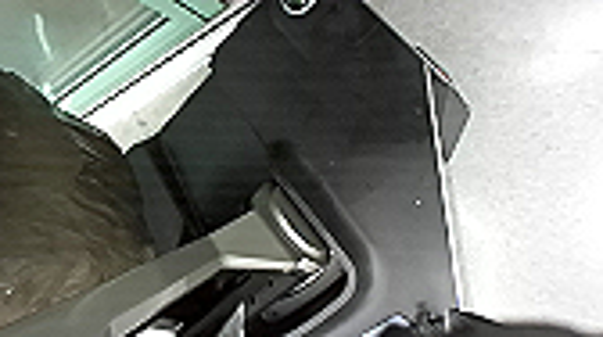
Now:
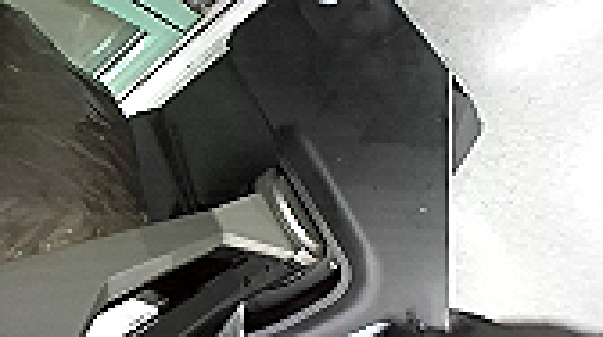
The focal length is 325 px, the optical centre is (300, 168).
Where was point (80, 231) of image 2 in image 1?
[89, 279]
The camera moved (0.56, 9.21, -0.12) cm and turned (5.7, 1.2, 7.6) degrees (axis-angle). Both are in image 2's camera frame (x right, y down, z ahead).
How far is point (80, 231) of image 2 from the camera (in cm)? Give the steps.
Match in image 1: (89, 279)
Lens distortion: small
With the camera's turn undone = (89, 279) rotated by (-5.7, -1.2, -7.6) degrees = (89, 348)
Disparity in y = 348 - 231 = 117 px
Pixels from centre = 348 - 168 = 180 px
Depth = (focal length × move down - pixels from centre × move ahead) / disparity = (325 × 9.21 - 180 × (-0.12)) / 117 = (2993.25 - (-21.6)) / 117 = 3014.85 / 117 = 25.8 cm
